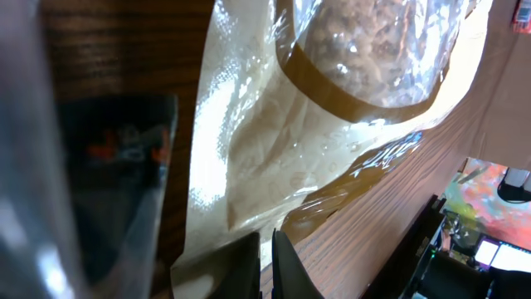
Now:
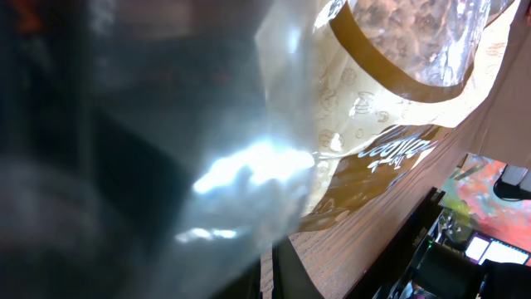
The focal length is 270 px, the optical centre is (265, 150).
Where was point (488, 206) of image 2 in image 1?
[494, 208]
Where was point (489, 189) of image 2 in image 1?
[494, 192]
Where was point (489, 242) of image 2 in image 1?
[498, 246]
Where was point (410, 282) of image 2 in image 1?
[416, 293]
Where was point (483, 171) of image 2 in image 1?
[486, 173]
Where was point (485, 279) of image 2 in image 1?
[492, 286]
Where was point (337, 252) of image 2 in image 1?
[336, 269]
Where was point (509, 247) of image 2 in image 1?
[520, 250]
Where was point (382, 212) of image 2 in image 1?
[381, 224]
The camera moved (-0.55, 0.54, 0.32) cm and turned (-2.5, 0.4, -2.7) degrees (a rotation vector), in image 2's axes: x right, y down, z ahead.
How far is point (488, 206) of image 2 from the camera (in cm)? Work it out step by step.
Match in image 1: (494, 208)
Lens distortion: small
Corrected for the turn = (494, 208) rotated by (2.5, -0.4, 2.7) degrees = (486, 206)
Disparity in x = 486 - 488 = -2 px, too small to triangulate
Depth by eye: about 137.7 cm
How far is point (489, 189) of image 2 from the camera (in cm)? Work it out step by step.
Match in image 1: (494, 192)
Lens distortion: small
Corrected for the turn = (494, 192) rotated by (2.5, -0.4, 2.7) degrees = (487, 190)
Disparity in x = 487 - 489 = -2 px, too small to triangulate
Depth by eye: about 136.7 cm
